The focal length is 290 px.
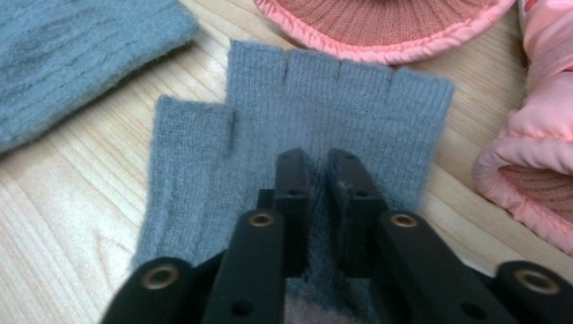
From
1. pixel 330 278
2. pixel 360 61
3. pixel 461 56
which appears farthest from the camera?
pixel 461 56

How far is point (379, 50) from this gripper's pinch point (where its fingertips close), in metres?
0.063

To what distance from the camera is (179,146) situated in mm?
102

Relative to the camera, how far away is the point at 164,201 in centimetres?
9.7

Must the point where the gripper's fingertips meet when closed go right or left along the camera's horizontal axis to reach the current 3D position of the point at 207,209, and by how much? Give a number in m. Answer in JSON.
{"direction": "left", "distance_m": 0.035}

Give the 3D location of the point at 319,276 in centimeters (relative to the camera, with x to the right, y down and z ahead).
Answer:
(1.0, 3.4, 8.6)

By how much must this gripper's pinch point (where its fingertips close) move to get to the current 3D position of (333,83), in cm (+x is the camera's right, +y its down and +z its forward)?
(0.9, -3.7, 0.1)

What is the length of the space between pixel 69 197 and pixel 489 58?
0.197m

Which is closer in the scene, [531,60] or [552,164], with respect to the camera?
[552,164]

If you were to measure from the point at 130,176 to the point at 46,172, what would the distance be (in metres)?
0.037

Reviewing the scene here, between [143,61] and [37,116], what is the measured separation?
0.048 m

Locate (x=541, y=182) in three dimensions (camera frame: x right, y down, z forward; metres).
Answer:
(0.082, 0.007, 0.094)

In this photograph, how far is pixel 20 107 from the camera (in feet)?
0.401

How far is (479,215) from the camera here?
0.363 ft

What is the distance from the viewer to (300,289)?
8.5 cm

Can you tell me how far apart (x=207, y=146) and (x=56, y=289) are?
7.6cm

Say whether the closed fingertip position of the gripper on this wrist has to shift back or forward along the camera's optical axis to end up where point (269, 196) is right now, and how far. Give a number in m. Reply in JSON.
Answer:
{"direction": "back", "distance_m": 0.023}

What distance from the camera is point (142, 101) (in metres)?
0.136

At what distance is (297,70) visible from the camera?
115 millimetres

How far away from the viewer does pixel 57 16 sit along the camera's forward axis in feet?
0.466

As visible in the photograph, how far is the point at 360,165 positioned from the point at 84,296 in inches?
4.21

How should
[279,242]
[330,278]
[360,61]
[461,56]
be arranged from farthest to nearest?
[461,56] → [360,61] → [330,278] → [279,242]

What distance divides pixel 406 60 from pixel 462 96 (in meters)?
0.036

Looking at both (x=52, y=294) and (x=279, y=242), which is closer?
(x=279, y=242)

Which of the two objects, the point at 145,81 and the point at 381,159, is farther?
the point at 145,81

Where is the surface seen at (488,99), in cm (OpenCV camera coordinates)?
(9.0, -2.8, 13.0)

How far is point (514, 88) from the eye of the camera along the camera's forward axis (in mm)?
132
